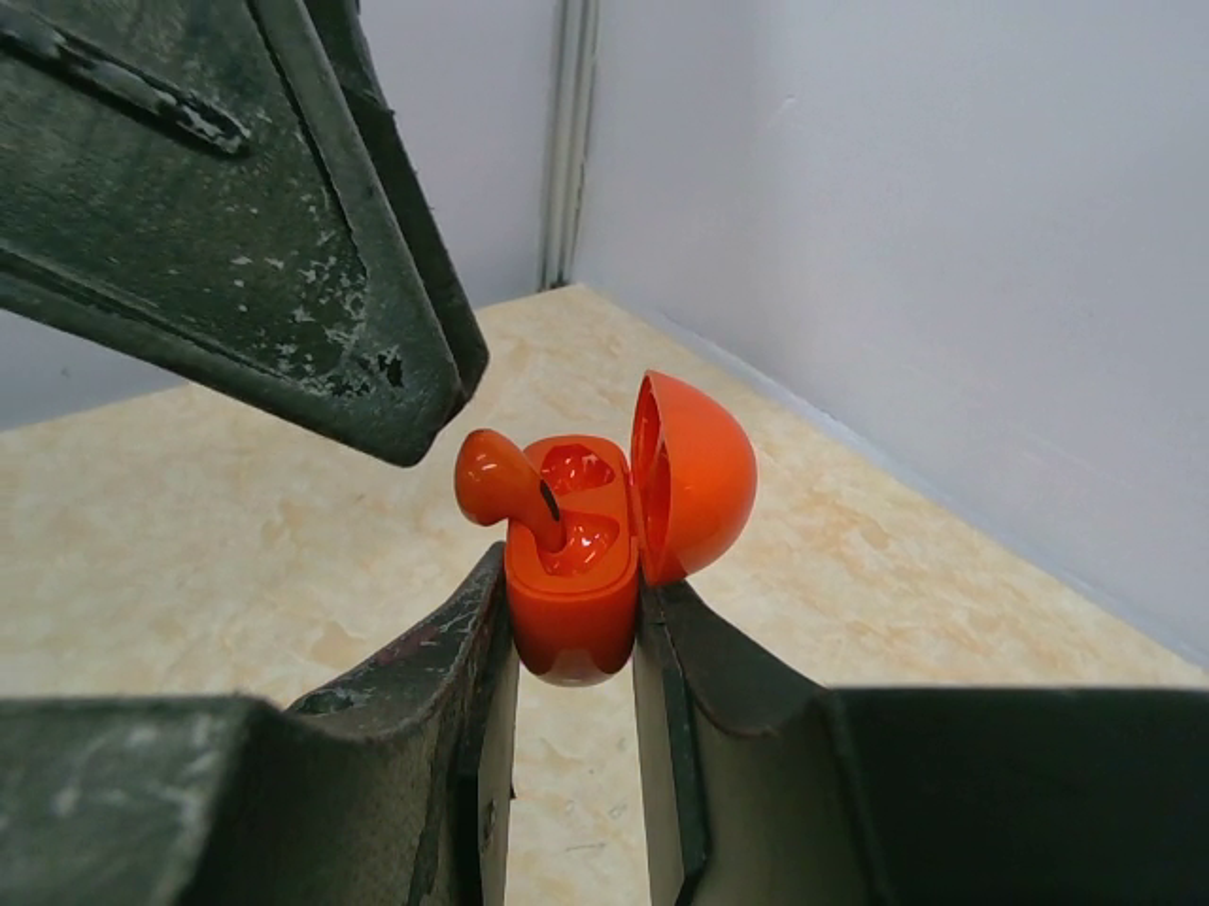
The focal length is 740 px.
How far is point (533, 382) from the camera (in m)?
0.697
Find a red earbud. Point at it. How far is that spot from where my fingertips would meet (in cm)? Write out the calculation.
Where the fingertips would meet: pixel (585, 559), depth ≈ 14.9 cm
Red earbud: pixel (497, 482), depth ≈ 11.2 cm
Ahead = object depth - fingertip depth = 11.2 - 14.9 = -3.7 cm
Right of the fingertips ≈ -1.2 cm
Down from the fingertips ≈ -1.7 cm
Distance = √(ahead² + right² + down²) = √((-3.7)² + (-1.2)² + (-1.7)²) = 4.2 cm
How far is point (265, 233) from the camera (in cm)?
7.4
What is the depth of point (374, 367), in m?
0.080
